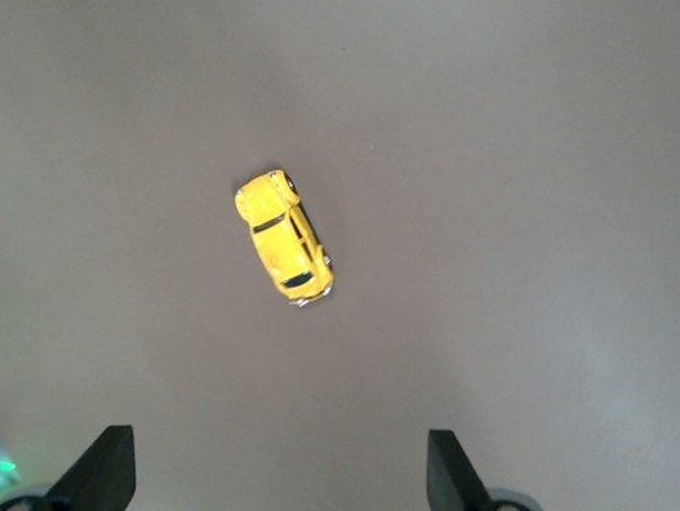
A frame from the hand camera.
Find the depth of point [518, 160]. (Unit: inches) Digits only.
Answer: 14.9
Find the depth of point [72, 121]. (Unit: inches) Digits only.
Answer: 16.7
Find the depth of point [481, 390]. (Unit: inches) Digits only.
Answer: 16.6
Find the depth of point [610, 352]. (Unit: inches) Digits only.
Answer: 15.7
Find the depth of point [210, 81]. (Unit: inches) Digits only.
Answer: 15.7
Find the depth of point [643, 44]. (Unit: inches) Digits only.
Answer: 13.8
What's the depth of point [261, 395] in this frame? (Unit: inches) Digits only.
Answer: 17.9
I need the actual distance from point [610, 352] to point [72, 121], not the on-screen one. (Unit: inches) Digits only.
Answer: 19.2
